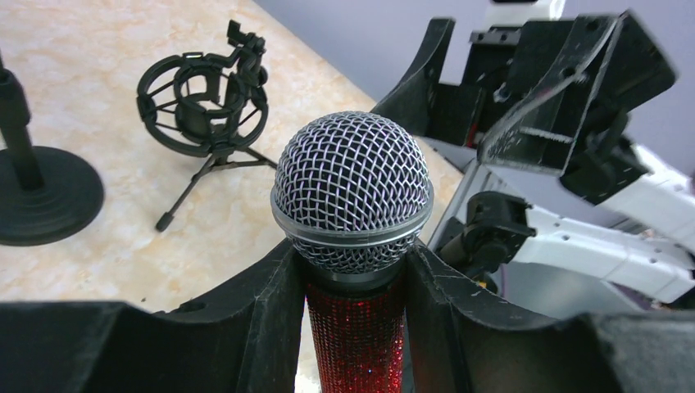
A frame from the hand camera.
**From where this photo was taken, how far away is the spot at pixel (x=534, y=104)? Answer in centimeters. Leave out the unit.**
20.9

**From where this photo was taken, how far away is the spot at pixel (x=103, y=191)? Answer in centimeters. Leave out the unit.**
37.6

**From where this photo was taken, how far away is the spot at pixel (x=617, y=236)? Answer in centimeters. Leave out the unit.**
43.5

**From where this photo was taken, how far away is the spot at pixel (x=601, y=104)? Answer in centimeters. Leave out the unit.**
29.9

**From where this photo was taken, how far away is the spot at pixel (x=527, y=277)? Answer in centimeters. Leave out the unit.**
62.2

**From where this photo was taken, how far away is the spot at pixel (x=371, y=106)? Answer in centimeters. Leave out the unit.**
71.3

